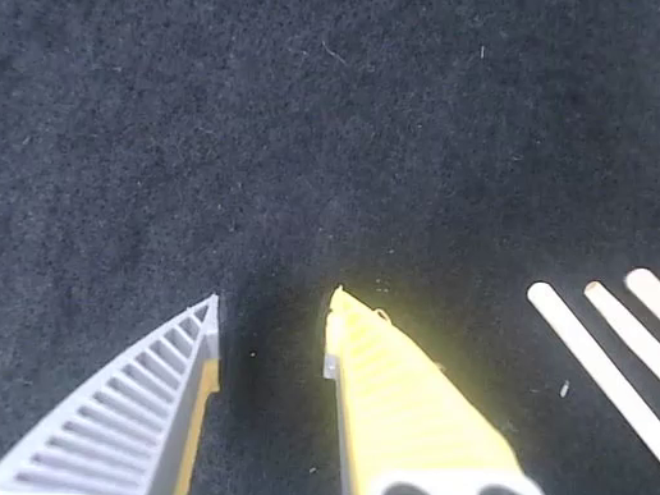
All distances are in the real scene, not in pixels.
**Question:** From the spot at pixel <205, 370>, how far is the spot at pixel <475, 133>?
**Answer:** Roughly 8.3 centimetres

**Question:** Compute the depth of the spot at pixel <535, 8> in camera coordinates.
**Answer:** Roughly 14.2 centimetres

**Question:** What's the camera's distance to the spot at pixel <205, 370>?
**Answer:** Roughly 11.2 centimetres

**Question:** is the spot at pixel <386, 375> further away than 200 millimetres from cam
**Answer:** No

